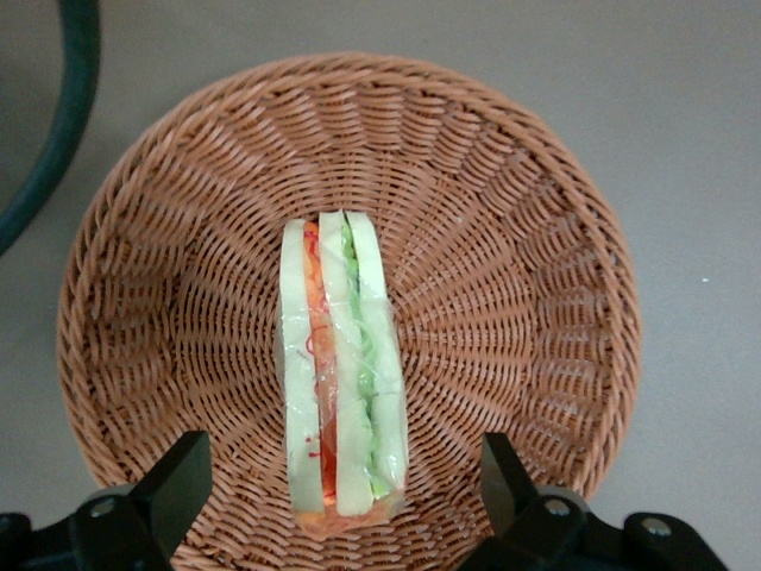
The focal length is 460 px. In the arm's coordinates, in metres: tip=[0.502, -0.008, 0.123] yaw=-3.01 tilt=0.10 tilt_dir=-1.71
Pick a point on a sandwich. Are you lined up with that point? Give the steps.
Sandwich: pixel (339, 380)
Spot straight below the gripper: (351, 425)
Error right in the picture ≈ -0.005 m
Error up in the picture ≈ 0.014 m
Picture right, in the arm's axes = (cos(yaw), sin(yaw)) = (cos(-3.01), sin(-3.01)) = (-0.991, -0.131)
Picture up, in the arm's axes = (-sin(yaw), cos(yaw)) = (0.131, -0.991)
Move = error right × picture right + error up × picture up = -0.005 × (-0.991, -0.131) + 0.014 × (0.131, -0.991) = (0.007, -0.013) m
New position = tip + move = (0.502, -0.008) + (0.007, -0.013) = (0.509, -0.021) m
Length of the move = √(0.007² + (-0.013)²) = 0.015 m
Lined up (within 0.02 m)? 0.015 < 0.02, so yes
